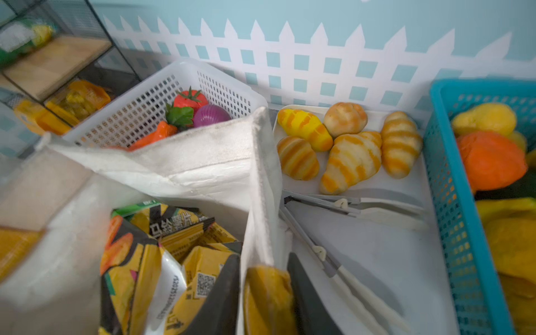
Compared with the tomato @ 190,98, the jaws are further to the right in the image.
Horizontally, the gripper falls on this side of the white perforated basket @ 129,119 in the photo: right
